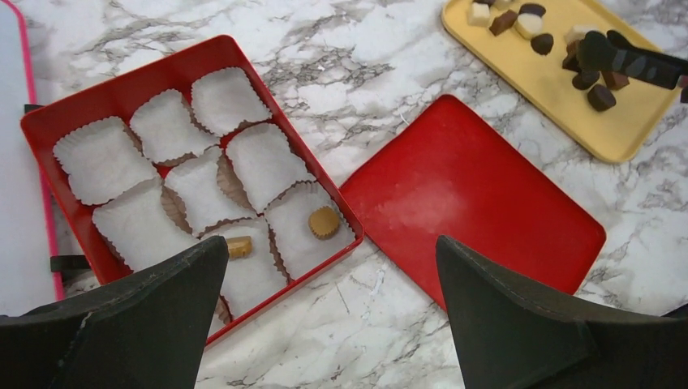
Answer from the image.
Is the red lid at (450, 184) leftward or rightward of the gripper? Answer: right
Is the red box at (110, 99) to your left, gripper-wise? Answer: yes
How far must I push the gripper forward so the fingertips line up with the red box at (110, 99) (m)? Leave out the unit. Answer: 0.205
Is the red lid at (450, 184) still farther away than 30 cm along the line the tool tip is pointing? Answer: no
